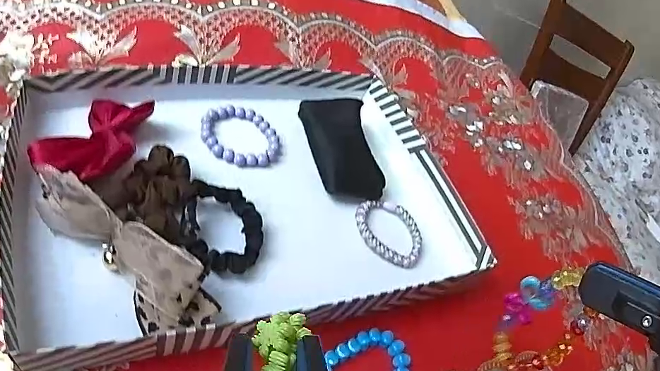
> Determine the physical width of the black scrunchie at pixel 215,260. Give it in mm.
54 millimetres
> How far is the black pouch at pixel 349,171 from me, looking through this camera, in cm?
32.9 centimetres
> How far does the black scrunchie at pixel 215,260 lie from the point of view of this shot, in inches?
10.6 inches
